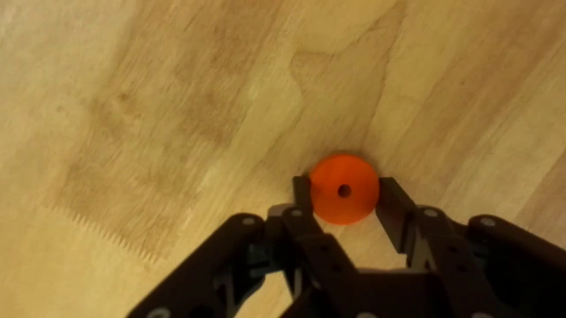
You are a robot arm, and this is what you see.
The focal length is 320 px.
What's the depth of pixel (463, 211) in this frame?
I'd say 17.7 cm.
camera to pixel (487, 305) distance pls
It's roughly 7.2 cm from the lens.
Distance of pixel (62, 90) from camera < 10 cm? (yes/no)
no
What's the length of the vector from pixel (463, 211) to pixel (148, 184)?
Estimated: 17.3 cm.
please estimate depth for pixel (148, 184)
Approximately 17.9 cm.
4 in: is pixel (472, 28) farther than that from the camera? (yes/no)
yes
